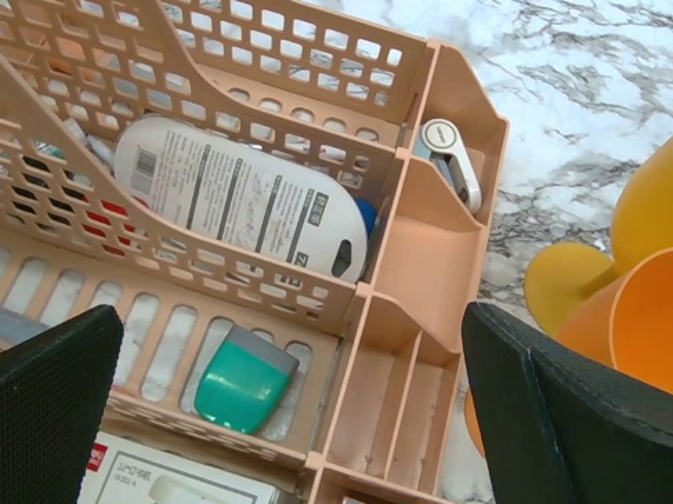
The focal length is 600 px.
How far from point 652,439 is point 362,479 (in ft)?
0.657

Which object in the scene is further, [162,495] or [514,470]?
[162,495]

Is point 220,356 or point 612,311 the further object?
point 220,356

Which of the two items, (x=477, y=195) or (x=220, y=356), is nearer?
(x=220, y=356)

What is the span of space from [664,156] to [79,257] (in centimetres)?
31.6

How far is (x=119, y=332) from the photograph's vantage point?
0.484 ft

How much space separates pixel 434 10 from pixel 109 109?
271 mm

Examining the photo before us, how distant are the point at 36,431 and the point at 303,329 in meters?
0.258

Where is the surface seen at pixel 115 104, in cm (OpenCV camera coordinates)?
(-13.8, -9.2, 36.7)

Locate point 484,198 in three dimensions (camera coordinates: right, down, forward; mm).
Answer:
(94, -34, 383)

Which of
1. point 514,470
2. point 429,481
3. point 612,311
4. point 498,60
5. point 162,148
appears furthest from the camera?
point 498,60

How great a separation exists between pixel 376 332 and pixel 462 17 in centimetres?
29.1

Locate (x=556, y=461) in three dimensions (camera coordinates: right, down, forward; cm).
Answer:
(3.5, 3.3, 9.6)

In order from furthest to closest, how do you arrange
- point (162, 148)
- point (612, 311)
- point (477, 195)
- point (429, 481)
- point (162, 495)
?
point (477, 195)
point (162, 148)
point (429, 481)
point (162, 495)
point (612, 311)

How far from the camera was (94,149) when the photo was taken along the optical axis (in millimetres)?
379

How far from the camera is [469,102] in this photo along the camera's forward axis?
389 millimetres

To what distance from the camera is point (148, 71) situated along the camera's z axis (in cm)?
32.5

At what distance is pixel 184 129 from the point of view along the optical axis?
34.2cm

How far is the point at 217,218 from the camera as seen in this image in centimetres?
34.7

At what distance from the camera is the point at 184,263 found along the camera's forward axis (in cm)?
32.2

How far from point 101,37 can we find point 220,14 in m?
0.095

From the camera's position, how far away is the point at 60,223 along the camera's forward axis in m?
0.325

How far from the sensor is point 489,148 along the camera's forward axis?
404 millimetres
